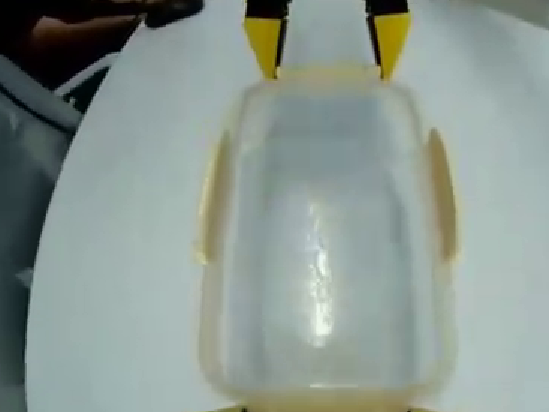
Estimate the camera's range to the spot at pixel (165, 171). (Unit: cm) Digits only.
27.7
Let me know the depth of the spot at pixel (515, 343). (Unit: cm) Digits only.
16.8
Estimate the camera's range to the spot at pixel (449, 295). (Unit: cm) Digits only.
19.3
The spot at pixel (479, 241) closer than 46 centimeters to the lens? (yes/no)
Yes
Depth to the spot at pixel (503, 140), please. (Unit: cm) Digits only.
25.4
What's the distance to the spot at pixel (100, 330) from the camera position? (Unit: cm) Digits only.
21.7
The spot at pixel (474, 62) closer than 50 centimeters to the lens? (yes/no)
Yes
